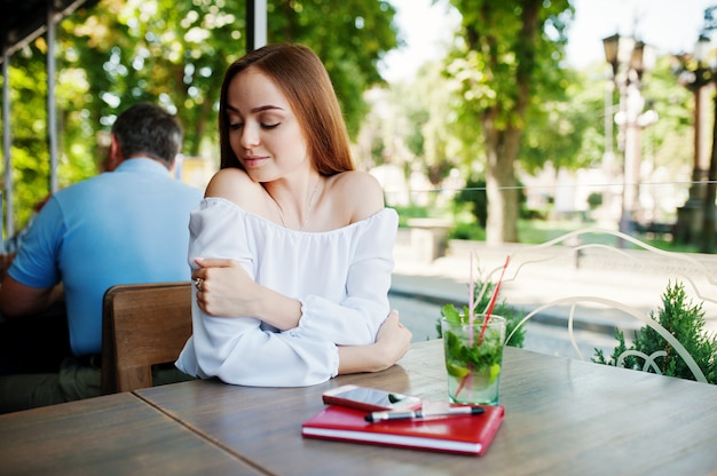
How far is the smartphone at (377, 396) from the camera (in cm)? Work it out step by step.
Opposite edges: (324, 392), (420, 408)
Physical size across the view ~ 14.9 cm
Apparent size = sqrt((420 - 324)**2 + (408 - 392)**2) = 97 px
Focal length ~ 620 px
Distance = focal length * physical size / apparent size = 620 * 14.9 / 97 = 95.2 cm
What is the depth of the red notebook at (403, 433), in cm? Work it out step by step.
Opposite edges: (302, 429), (498, 430)
Physical size across the view ~ 26.6 cm
Apparent size = sqrt((498 - 302)**2 + (430 - 429)**2) = 196 px
Distance = focal length * physical size / apparent size = 620 * 26.6 / 196 = 84.1 cm
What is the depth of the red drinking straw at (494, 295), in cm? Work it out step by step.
Opposite edges: (509, 256), (477, 343)
Physical size across the view ~ 14.6 cm
Apparent size = sqrt((509 - 477)**2 + (343 - 256)**2) = 93 px
Distance = focal length * physical size / apparent size = 620 * 14.6 / 93 = 97.3 cm
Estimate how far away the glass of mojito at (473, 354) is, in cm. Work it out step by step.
Opposite edges: (476, 314), (475, 404)
Physical size across the view ~ 14.4 cm
Apparent size = sqrt((476 - 475)**2 + (404 - 314)**2) = 90 px
Distance = focal length * physical size / apparent size = 620 * 14.4 / 90 = 99.2 cm
